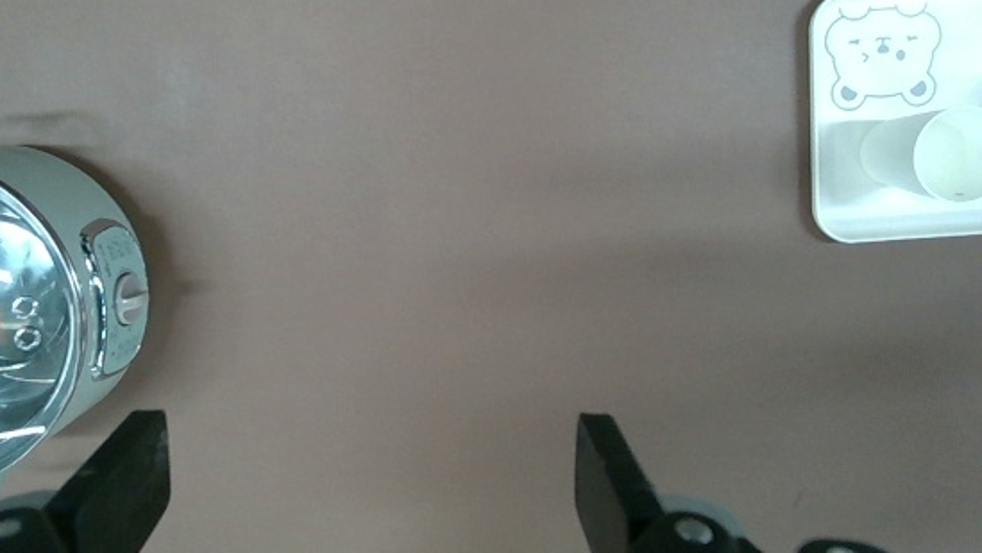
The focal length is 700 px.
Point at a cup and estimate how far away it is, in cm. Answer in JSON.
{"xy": [929, 154], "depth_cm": 54.0}
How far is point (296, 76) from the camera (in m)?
0.610
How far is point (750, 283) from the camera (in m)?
0.625
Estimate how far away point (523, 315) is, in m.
0.627
